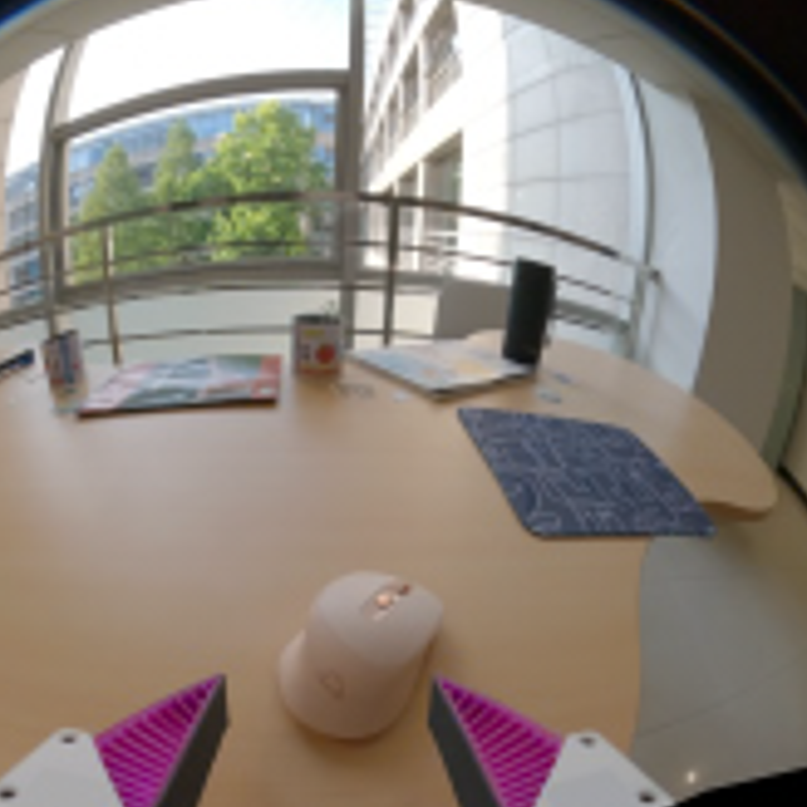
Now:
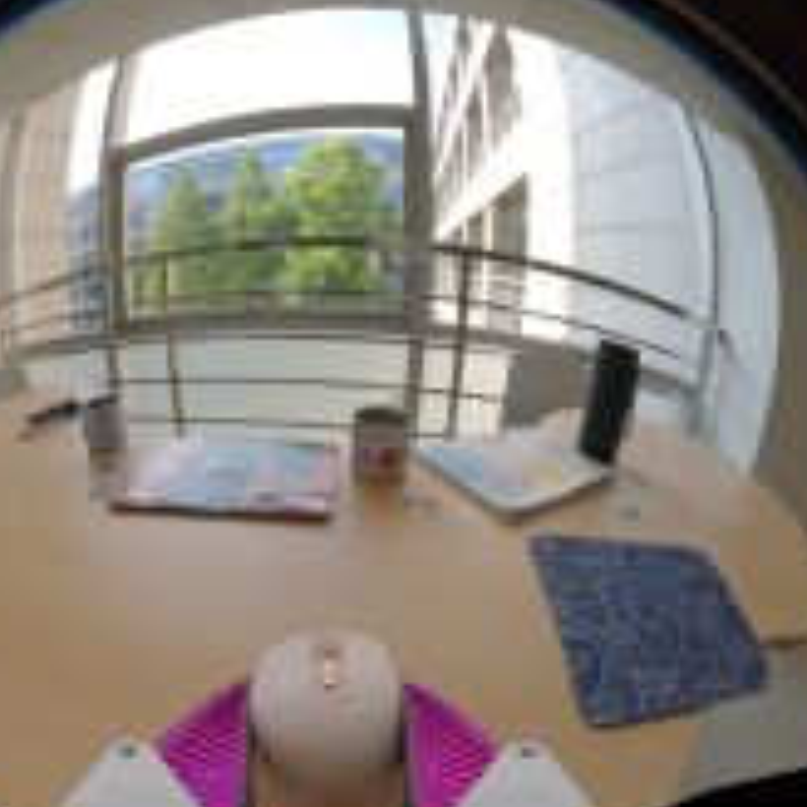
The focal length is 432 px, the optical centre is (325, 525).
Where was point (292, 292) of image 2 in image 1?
[225, 250]
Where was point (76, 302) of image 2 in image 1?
[14, 278]
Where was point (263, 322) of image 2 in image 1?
[198, 277]
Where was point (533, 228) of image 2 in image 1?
[466, 182]
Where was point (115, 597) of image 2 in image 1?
[89, 474]
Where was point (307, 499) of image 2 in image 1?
[256, 388]
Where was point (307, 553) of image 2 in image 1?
[259, 425]
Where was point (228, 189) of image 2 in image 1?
[159, 160]
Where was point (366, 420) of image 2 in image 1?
[304, 322]
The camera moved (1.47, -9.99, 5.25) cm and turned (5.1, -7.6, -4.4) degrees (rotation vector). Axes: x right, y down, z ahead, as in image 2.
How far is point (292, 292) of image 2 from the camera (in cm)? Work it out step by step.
Match in image 1: (225, 250)
Lens distortion: too large to triangulate
Estimated depth ~ 167.2 cm
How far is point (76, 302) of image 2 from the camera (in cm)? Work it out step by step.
Match in image 1: (14, 278)
Lens distortion: too large to triangulate
Estimated depth ~ 185.5 cm
